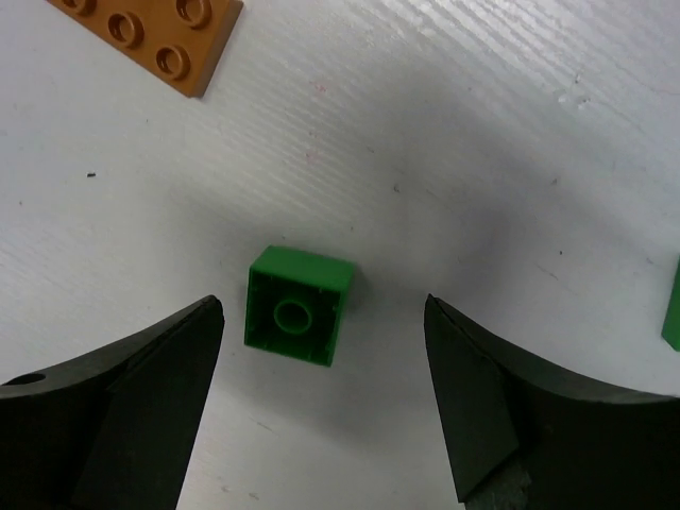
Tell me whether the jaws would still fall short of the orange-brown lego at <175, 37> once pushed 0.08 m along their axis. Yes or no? no
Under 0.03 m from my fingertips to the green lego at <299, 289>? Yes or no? yes
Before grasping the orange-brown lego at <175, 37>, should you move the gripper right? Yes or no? no
